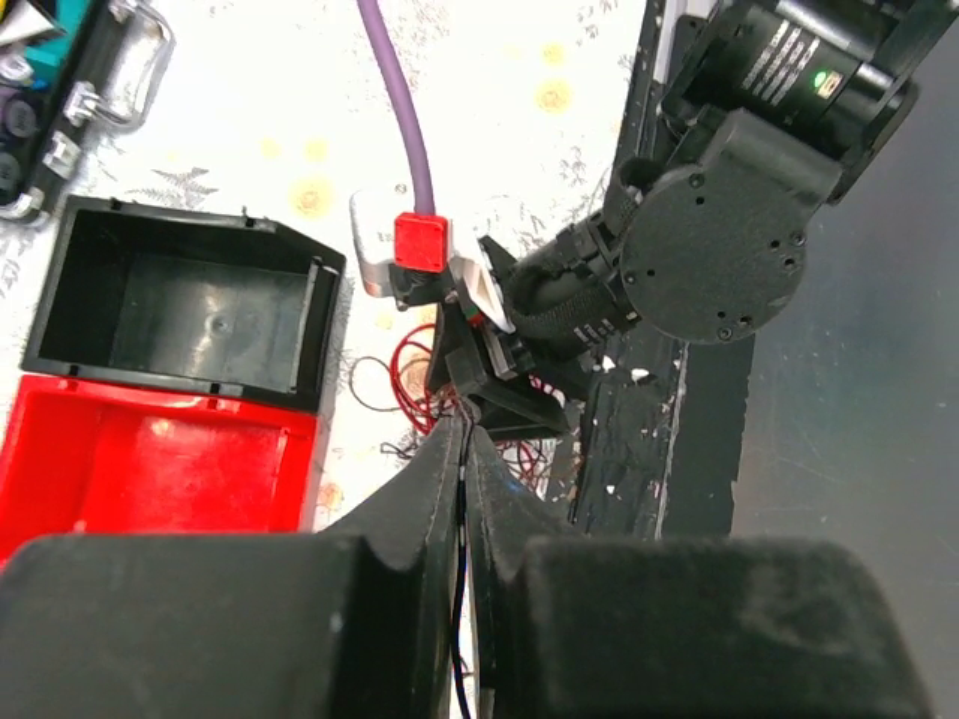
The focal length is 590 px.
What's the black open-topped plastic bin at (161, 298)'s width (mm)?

The black open-topped plastic bin at (161, 298): about 117 mm.

